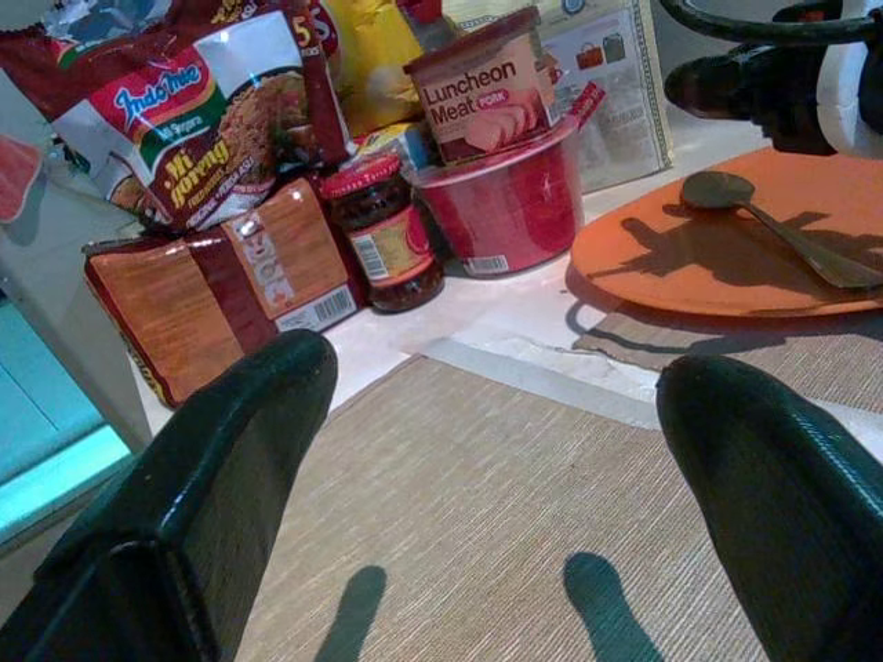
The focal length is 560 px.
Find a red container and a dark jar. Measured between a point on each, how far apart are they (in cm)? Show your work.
Red container: at (507, 210), depth ≈ 37.2 cm
Dark jar: at (373, 207), depth ≈ 37.9 cm
Offset across the image ≈ 9.0 cm
Depth offset = 37.9 - 37.2 = 0.7 cm
Straight-line distance = √(offset across the image² + depth offset²) = √(9.0² + 0.7²) = 9.0 cm
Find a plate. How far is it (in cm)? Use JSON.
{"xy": [657, 254], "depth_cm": 32.6}
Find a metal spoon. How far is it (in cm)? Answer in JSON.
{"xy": [709, 189], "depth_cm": 36.5}
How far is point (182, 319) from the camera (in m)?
0.377
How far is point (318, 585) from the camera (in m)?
0.210
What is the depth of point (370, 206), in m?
0.378
